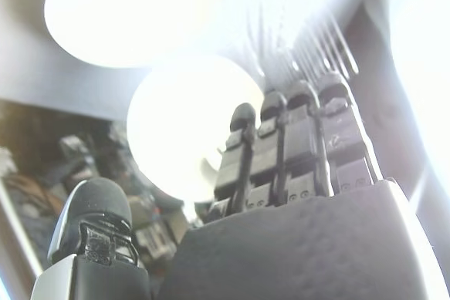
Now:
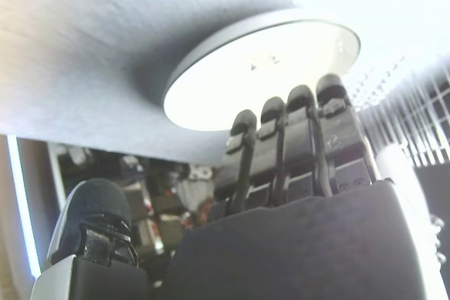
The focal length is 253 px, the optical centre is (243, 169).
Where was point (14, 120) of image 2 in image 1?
out of view
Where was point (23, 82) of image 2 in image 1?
out of view
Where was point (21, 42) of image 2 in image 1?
out of view
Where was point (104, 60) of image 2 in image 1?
out of view
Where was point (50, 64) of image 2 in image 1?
out of view
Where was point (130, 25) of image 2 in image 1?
out of view
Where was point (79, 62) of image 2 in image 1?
out of view
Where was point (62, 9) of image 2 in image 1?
out of view
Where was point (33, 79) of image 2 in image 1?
out of view
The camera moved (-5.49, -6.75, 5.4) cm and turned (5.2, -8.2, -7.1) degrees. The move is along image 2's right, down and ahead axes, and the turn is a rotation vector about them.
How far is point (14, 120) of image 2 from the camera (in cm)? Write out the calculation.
Same point in image 1: out of view, so can't triangulate
Depth ≈ 22.2 cm
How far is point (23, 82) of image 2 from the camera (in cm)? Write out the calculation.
Same point in image 1: out of view, so can't triangulate
Depth ≈ 18.0 cm
